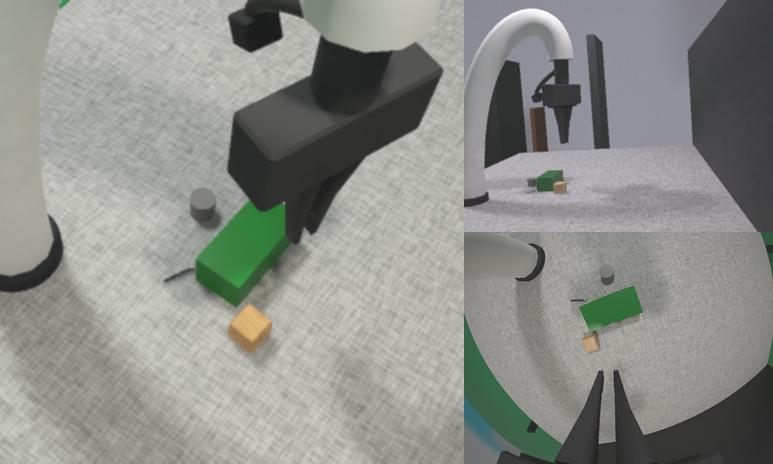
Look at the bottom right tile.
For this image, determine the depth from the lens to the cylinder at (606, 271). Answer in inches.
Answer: Approximately 7.9 inches.
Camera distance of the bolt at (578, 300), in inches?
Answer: Approximately 9.3 inches.
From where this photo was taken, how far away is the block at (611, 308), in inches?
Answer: Approximately 8.3 inches.
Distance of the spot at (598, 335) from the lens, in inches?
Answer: Approximately 10.7 inches.
